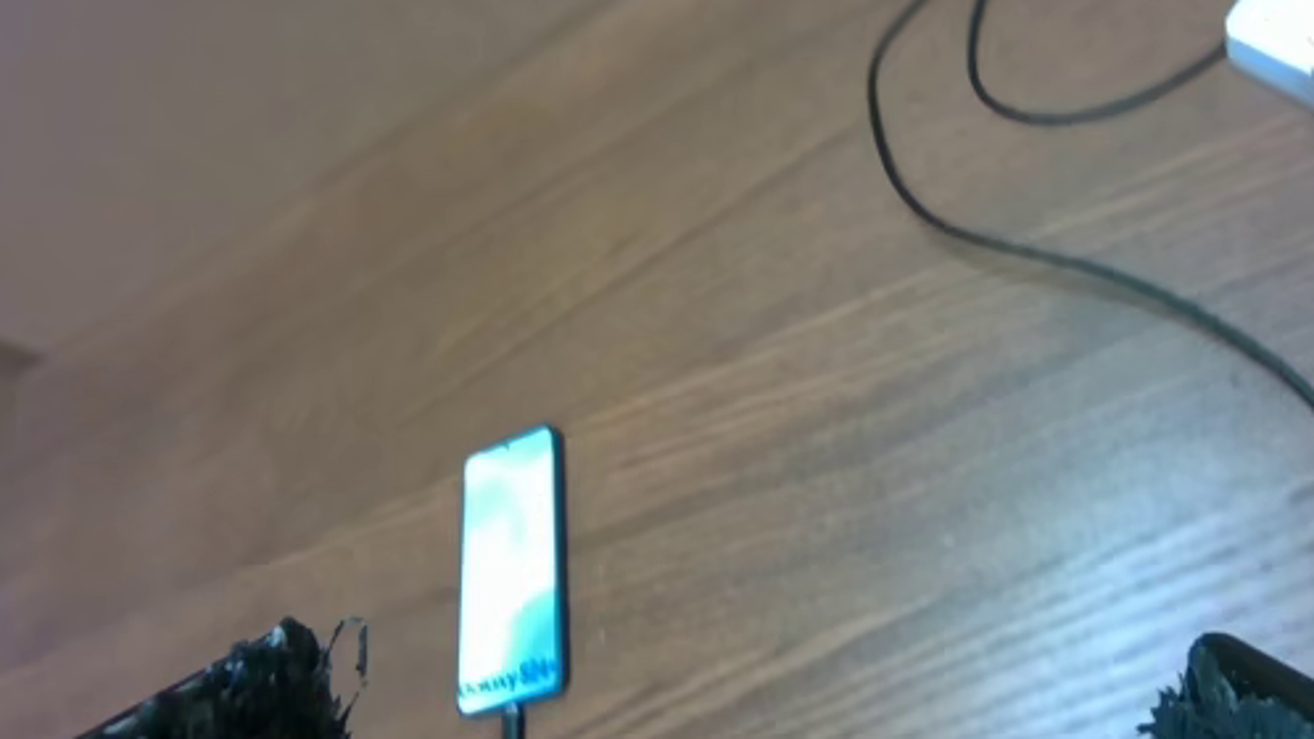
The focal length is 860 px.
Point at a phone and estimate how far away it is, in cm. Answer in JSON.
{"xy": [515, 640], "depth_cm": 47.8}
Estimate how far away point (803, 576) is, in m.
0.420
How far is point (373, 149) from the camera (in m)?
0.786
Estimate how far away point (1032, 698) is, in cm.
35.2
